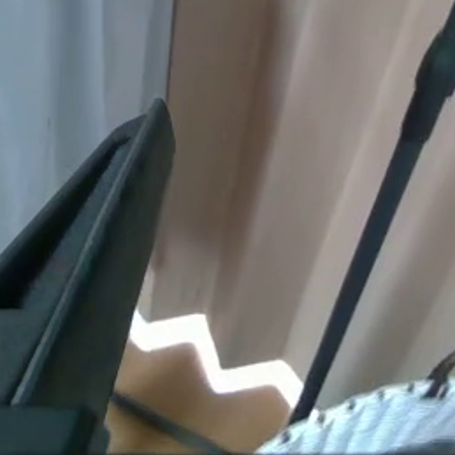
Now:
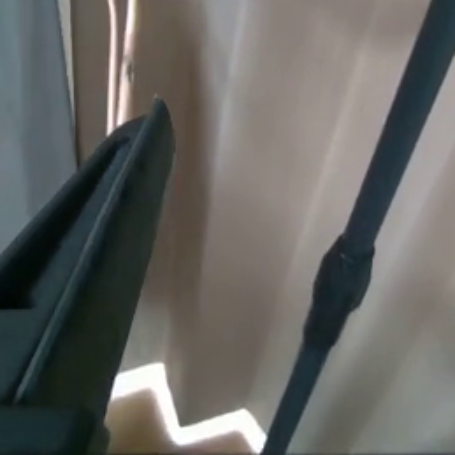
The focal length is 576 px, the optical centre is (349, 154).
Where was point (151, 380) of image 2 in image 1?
[194, 329]
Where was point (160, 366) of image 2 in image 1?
[202, 317]
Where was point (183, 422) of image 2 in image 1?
[223, 370]
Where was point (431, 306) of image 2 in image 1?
out of view
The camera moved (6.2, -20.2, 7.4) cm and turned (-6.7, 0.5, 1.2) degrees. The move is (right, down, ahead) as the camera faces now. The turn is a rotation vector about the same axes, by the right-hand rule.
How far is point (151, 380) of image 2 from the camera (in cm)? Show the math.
Match in image 1: (194, 329)
Lens distortion: small
Corrected for the turn = (194, 329) rotated by (6.7, -0.5, -1.2) degrees = (196, 261)
Shift in y = 261 − 380 = -119 px
Pixels from centre = 261 − 154 = 107 px
Depth = (focal length × move down − pixels from centre × move ahead) / shift = (576 × (-20.2) − 107 × 7.4) / (-119) = (-11635.2 − 791.8) / (-119) = -12427 / (-119) = 104.4 cm
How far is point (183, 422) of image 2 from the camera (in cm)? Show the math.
Match in image 1: (223, 370)
Lens distortion: small
Corrected for the turn = (223, 370) rotated by (6.7, -0.5, -1.2) degrees = (226, 299)
Shift in y = 299 − 422 = -123 px
Pixels from centre = 299 − 154 = 145 px
Depth = (focal length × move down − pixels from centre × move ahead) / shift = (576 × (-20.2) − 145 × 7.4) / (-123) = (-11635.2 − 1073) / (-123) = -12708.2 / (-123) = 103.3 cm
